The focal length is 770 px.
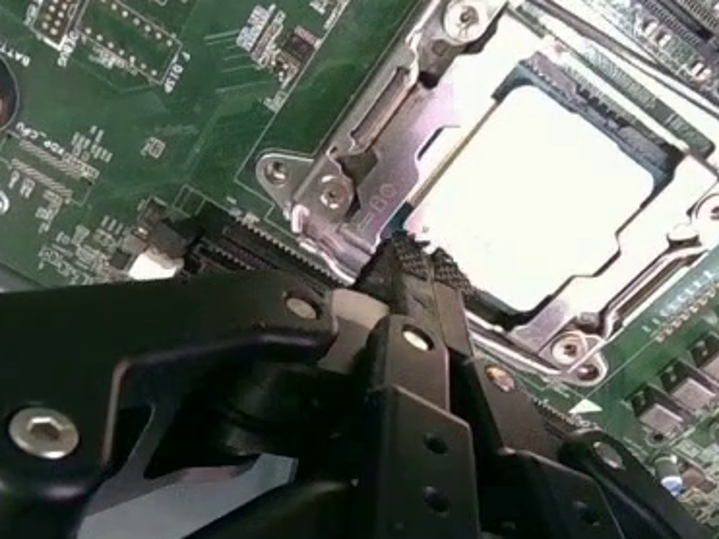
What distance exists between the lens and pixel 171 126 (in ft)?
0.562

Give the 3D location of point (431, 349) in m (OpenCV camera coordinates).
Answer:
(0.011, 0.013, 0.121)

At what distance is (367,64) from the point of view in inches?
6.35

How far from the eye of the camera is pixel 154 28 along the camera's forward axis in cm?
16.1

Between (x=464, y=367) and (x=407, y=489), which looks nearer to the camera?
(x=407, y=489)

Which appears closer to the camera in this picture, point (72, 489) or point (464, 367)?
point (72, 489)

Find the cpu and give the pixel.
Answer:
[564, 196]

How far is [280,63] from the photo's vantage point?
0.162m

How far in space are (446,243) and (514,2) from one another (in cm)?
5.1

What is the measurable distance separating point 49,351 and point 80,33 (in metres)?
0.104

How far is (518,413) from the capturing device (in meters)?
0.117

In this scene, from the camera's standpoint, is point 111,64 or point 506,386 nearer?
point 506,386

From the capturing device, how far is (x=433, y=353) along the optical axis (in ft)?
0.388

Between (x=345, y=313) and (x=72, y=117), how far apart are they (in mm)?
86

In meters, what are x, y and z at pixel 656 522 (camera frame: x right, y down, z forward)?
(0.041, 0.035, 0.104)

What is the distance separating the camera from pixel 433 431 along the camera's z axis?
0.094 metres

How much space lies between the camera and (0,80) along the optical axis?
165 millimetres

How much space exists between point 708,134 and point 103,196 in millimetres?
134
